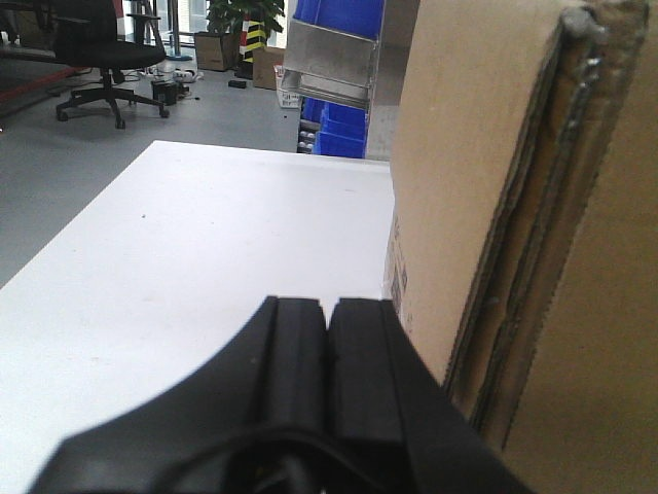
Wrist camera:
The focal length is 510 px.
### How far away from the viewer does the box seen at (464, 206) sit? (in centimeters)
~13.1 centimeters

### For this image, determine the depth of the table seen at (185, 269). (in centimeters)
~47.8 centimeters

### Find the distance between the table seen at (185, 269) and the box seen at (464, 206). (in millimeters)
~386 millimeters

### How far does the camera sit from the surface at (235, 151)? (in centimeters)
~76.6 centimeters

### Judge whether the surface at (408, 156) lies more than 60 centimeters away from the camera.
No

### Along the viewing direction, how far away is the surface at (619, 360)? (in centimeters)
~11.4 centimeters

